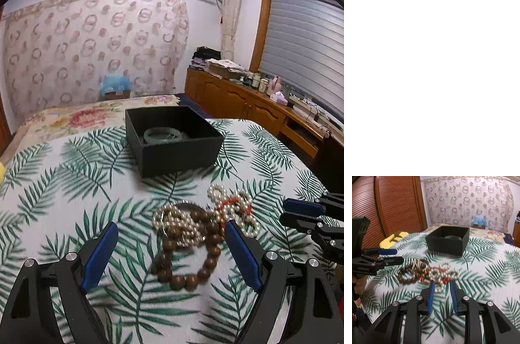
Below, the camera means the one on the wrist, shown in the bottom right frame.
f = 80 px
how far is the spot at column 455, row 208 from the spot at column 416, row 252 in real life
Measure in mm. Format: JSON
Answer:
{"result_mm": 2004}
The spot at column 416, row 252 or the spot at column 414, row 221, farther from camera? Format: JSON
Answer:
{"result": "spot at column 414, row 221"}
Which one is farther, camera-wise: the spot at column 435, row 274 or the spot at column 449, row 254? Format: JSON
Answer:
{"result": "spot at column 449, row 254"}
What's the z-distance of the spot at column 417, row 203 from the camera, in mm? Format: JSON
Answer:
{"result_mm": 1100}
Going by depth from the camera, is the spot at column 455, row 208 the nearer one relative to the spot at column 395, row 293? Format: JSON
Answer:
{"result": false}
